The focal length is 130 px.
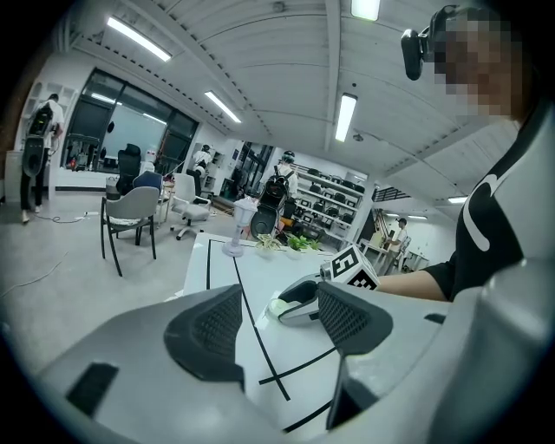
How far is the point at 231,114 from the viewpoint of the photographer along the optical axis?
8.368ft

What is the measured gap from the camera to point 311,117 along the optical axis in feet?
7.763

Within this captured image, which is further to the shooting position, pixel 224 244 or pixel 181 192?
pixel 181 192

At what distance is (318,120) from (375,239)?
325.5cm

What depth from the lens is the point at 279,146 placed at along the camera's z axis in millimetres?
4004

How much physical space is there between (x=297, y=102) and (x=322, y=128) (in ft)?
2.931

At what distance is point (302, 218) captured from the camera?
12.129 feet

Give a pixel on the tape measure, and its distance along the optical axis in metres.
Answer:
(279, 306), 0.254 metres

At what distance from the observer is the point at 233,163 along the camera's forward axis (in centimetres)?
501.2

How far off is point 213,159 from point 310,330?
17.713 ft

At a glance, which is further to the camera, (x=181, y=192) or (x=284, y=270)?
(x=181, y=192)

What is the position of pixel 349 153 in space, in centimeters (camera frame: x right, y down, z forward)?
(201.4, -189.5, 322.2)

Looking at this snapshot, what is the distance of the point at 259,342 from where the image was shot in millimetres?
170

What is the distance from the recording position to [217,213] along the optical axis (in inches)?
140.32

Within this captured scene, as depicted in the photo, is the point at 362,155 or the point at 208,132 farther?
the point at 208,132

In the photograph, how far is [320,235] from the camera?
314.6 centimetres

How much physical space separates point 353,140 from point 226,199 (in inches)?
187.88

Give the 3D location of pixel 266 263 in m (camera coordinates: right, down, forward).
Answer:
(-0.043, 0.150, 0.445)
